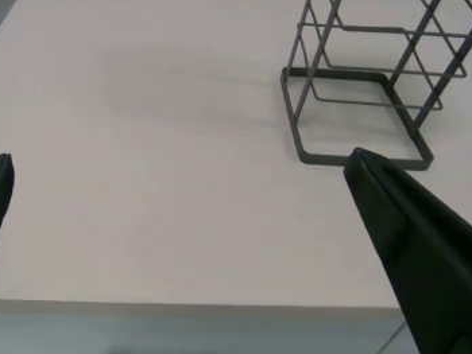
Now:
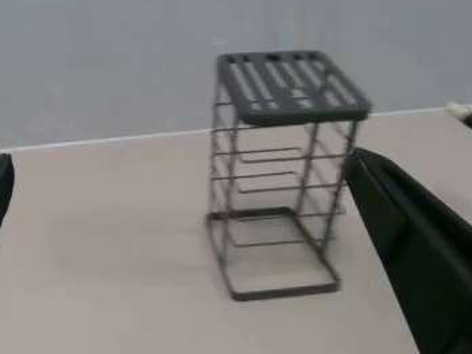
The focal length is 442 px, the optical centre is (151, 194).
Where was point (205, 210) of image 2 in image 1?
[284, 64]
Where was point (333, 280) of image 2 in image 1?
[421, 158]
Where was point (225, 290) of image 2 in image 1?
[294, 149]
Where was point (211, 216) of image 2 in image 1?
[289, 71]
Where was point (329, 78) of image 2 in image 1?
out of view
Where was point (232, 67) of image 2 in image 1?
out of view
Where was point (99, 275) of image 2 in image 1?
[154, 115]
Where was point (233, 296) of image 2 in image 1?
[303, 158]
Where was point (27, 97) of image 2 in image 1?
out of view
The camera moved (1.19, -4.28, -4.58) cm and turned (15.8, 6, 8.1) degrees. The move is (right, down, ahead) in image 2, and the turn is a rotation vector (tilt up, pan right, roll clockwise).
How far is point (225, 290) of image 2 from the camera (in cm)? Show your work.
In image 1: (294, 149)
Lens distortion: small
Without the rotation = (294, 149) rotated by (-15.8, -6, -8.1) degrees = (246, 255)
Shift in y = 255 - 290 = -35 px
Pixels from centre = 255 - 194 = 61 px
Depth = (focal length * move down - pixels from centre * move ahead) / shift = (442 * (-4.28) - 61 * (-4.58)) / (-35) = (-1891.76 - (-279.38)) / (-35) = -1612.38 / (-35) = 46.1 cm
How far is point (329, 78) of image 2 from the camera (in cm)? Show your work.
In image 1: out of view, so can't triangulate
Estimated depth: about 43.7 cm
